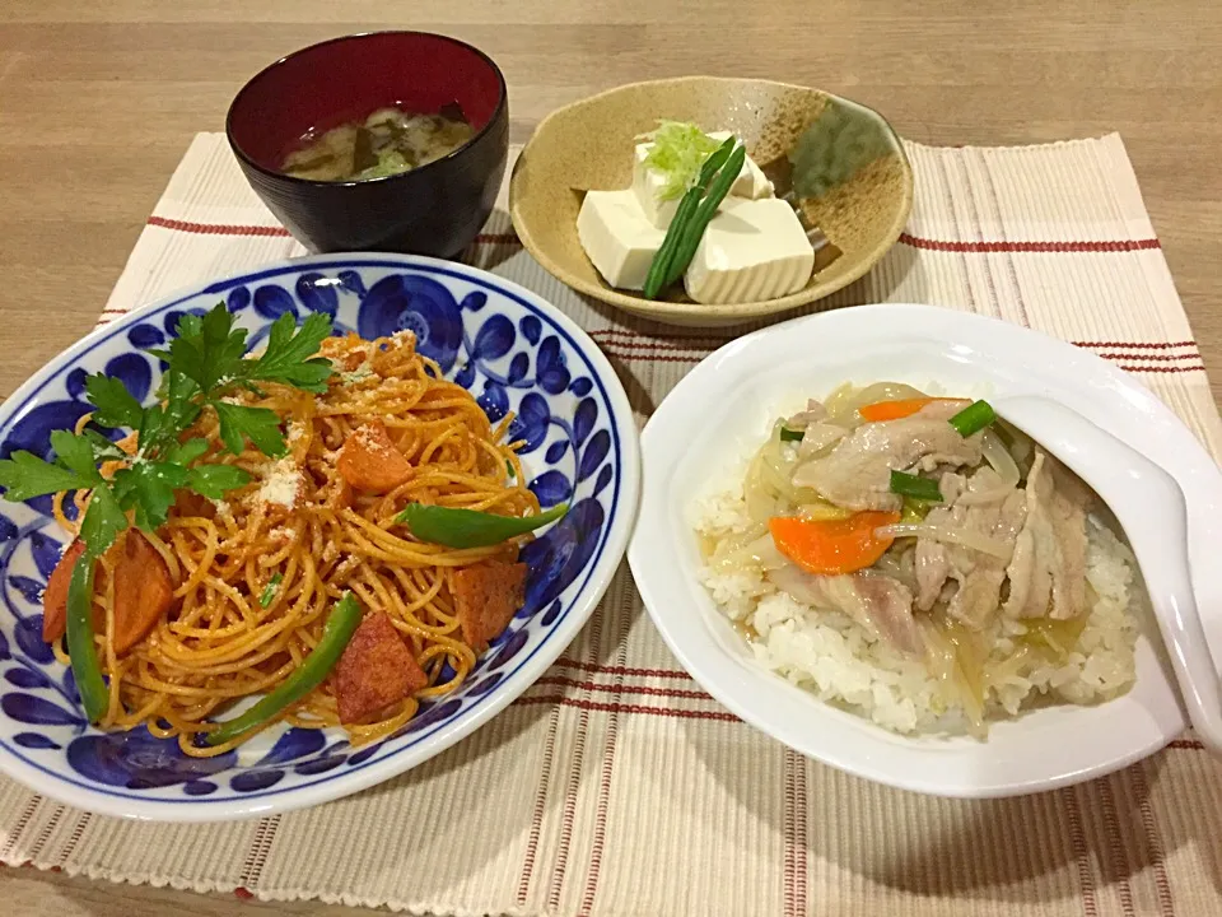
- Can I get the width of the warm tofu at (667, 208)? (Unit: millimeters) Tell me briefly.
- Around 57 millimetres across.
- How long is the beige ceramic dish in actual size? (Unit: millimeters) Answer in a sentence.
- It's about 179 millimetres long.
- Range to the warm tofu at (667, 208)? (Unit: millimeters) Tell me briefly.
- Somewhere near 427 millimetres.
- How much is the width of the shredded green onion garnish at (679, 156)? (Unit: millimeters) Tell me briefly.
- 33 millimetres
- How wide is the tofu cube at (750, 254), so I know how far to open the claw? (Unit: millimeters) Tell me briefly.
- Maybe 53 millimetres.
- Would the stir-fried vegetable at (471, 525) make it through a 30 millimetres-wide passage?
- Yes
